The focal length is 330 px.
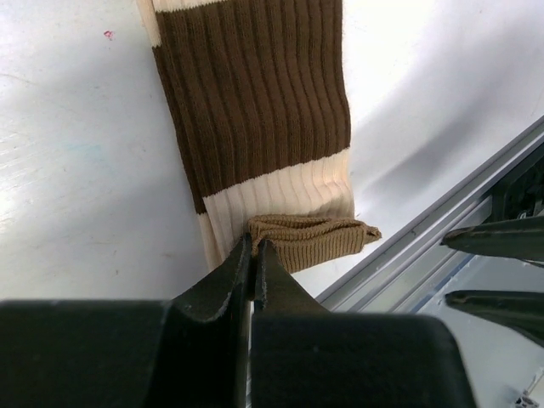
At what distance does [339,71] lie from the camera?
0.480 feet

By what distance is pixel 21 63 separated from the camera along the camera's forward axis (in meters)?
0.095

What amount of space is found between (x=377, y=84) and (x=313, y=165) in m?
0.061

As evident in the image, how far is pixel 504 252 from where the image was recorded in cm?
12.4

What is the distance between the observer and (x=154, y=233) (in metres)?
0.131

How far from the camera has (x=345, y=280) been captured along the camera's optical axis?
0.684ft

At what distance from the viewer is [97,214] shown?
0.117m

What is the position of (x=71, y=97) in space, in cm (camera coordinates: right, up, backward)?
(-6.2, 3.4, -10.3)

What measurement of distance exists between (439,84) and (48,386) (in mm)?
230

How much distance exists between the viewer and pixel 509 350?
452 mm

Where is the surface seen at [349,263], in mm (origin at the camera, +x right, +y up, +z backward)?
(49, -35, -205)

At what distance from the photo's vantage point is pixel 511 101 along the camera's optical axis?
0.841 ft

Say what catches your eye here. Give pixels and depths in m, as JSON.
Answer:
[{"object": "socks", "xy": [254, 102], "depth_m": 0.131}, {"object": "rail", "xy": [425, 248], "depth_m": 0.245}]

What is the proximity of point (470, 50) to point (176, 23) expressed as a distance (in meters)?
0.190

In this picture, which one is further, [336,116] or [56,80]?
[336,116]

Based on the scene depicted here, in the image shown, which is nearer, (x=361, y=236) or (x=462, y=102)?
(x=361, y=236)

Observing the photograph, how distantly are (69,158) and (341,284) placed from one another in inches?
6.37

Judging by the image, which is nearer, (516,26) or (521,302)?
(521,302)
